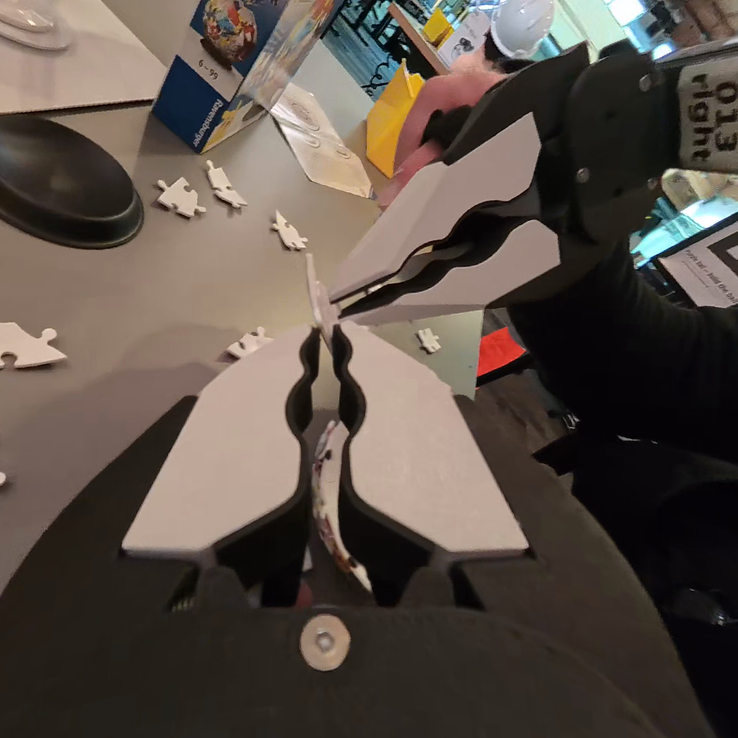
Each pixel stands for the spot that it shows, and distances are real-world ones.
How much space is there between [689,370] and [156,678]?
45.0cm

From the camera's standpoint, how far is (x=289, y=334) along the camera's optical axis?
116 mm

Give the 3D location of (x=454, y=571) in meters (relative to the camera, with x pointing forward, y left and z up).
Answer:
(0.063, -0.012, -0.030)

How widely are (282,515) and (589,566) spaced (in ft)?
0.155

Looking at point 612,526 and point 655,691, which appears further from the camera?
point 612,526

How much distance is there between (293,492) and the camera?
7.1cm

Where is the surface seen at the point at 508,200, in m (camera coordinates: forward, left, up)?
(0.166, -0.054, 0.067)

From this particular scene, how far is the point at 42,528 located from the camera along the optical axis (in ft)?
0.455

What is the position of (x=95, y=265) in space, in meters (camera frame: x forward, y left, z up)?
(0.204, 0.149, 0.056)

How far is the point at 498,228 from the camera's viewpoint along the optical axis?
0.177 meters

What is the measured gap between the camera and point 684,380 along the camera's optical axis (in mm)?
384

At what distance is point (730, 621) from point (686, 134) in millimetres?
289

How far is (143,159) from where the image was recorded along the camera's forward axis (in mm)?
269

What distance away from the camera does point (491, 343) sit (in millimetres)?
1711

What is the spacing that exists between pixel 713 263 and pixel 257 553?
1.142 m

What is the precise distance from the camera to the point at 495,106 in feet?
0.495

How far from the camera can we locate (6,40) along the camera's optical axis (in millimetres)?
227

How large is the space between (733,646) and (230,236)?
0.417 meters

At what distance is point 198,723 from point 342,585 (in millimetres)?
196
